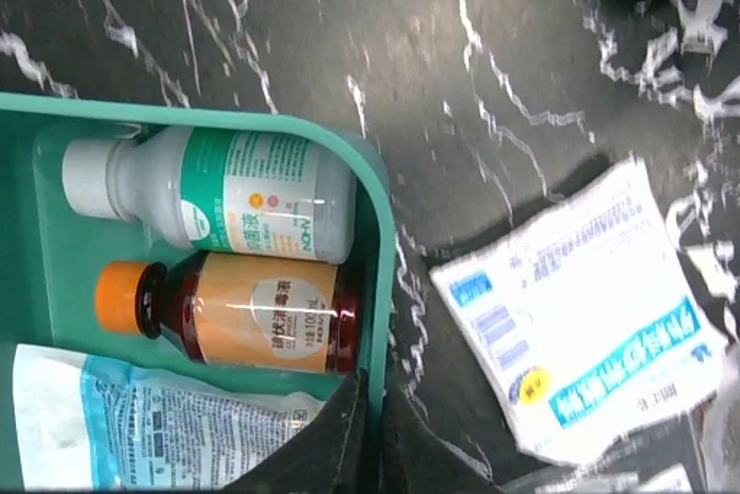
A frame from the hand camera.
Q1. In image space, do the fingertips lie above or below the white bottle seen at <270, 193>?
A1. below

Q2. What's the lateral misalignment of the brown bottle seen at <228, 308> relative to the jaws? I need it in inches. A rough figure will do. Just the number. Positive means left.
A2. 2

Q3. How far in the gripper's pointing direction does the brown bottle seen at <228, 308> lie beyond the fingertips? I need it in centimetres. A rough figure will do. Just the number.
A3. 5

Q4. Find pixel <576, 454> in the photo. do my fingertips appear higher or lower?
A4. higher

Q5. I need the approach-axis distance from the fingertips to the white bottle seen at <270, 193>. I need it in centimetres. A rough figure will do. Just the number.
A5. 7

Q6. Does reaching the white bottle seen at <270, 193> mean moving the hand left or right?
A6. left

